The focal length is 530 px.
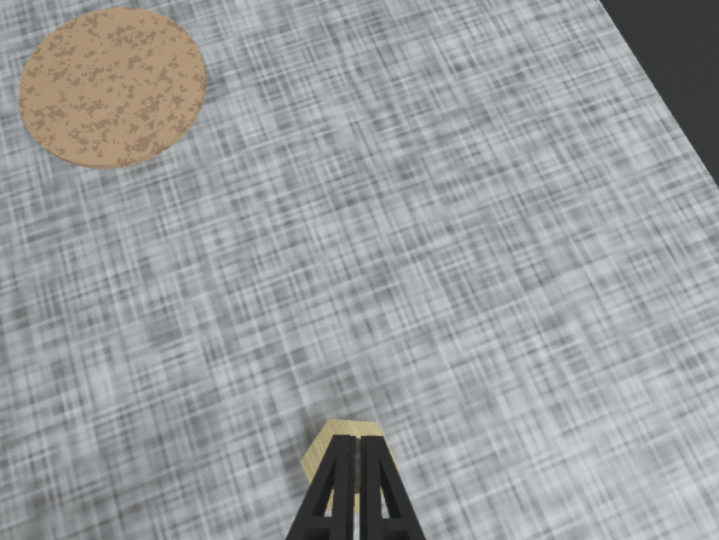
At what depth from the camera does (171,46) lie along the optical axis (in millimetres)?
262

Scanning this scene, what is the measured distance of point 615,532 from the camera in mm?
208

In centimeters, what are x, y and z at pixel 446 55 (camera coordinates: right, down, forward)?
(4.4, -11.0, 26.9)

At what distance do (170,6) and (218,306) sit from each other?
0.165 meters

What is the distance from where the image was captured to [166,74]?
25.7 centimetres

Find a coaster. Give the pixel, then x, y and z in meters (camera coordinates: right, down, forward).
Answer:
[113, 87], at (-0.120, -0.089, 0.254)

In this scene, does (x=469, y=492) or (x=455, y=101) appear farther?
(x=455, y=101)

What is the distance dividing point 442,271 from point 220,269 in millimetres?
99

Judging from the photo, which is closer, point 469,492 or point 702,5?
point 469,492

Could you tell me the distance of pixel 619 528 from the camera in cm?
20.8

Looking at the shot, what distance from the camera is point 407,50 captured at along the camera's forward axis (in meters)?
0.269

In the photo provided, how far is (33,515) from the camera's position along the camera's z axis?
0.204 m

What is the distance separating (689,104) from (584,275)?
39.98 inches

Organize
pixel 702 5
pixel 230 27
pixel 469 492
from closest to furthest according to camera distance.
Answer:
1. pixel 469 492
2. pixel 230 27
3. pixel 702 5

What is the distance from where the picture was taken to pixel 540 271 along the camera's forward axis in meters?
0.237

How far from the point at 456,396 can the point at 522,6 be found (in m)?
0.205

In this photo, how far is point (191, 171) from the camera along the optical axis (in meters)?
0.247

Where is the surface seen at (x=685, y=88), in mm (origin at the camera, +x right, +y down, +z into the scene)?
(640, -355, 1044)
